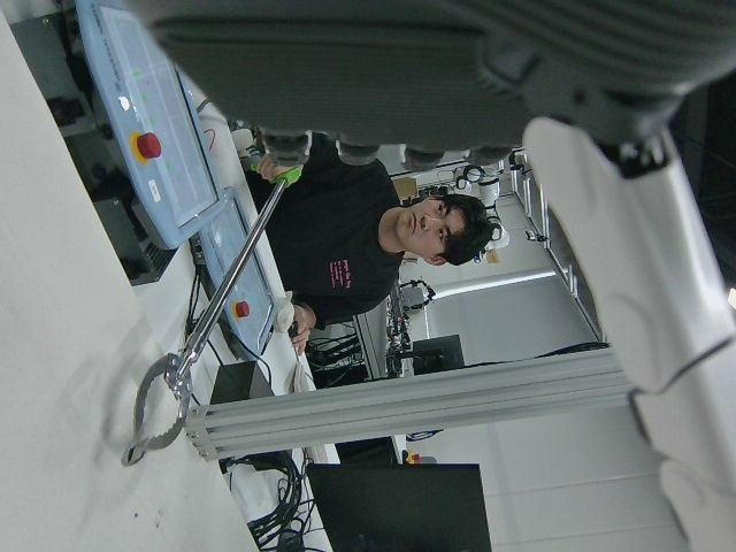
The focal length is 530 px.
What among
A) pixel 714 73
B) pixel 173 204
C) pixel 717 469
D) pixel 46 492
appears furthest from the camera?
pixel 173 204

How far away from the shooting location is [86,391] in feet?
1.606

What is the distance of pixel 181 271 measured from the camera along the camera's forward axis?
0.906 metres

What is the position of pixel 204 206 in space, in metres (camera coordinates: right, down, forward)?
(-0.263, -0.107, 0.846)

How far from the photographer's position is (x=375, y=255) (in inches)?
60.42

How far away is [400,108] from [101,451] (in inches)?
20.46

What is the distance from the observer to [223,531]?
699mm

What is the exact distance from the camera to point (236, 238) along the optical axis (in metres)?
1.097

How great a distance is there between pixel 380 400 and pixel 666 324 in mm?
547

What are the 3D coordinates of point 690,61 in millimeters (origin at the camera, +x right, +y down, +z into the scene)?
(38, -25, 62)

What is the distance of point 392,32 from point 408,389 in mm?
571

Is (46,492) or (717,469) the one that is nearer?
(717,469)

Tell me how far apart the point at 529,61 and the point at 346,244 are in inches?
56.71

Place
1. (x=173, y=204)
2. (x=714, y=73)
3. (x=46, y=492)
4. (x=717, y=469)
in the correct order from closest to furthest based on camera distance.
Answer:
1. (x=714, y=73)
2. (x=717, y=469)
3. (x=46, y=492)
4. (x=173, y=204)

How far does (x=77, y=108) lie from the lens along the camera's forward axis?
2.011 ft

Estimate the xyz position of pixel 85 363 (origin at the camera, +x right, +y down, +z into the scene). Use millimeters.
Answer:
(-265, 84, 496)

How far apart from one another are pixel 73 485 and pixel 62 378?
0.299 feet

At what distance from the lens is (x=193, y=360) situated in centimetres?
64.1

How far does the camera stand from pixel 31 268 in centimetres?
44.8

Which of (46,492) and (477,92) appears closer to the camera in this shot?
(477,92)

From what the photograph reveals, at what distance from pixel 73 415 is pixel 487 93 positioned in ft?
1.640

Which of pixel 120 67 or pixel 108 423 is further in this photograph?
pixel 120 67

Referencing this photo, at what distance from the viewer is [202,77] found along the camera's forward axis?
0.270 feet
